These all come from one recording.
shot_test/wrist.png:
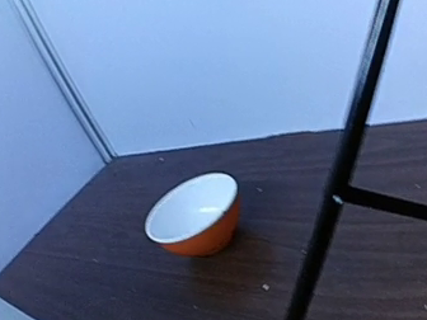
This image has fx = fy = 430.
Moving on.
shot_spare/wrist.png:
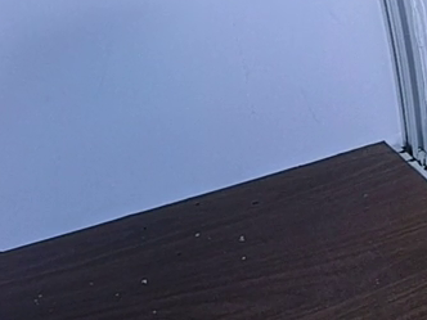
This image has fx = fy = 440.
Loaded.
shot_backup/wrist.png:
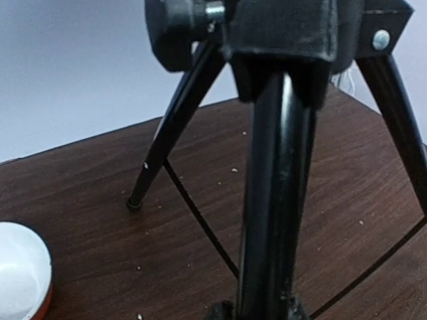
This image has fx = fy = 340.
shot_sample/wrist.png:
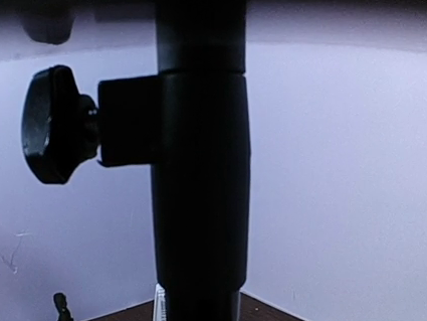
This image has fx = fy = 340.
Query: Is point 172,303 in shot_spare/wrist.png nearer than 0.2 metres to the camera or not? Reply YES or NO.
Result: NO
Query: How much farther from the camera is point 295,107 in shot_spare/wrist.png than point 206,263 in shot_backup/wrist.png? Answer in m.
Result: 0.227 metres
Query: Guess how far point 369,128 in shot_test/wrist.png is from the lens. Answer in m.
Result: about 0.556 metres
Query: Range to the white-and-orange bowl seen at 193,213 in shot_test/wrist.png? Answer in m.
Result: about 0.536 metres
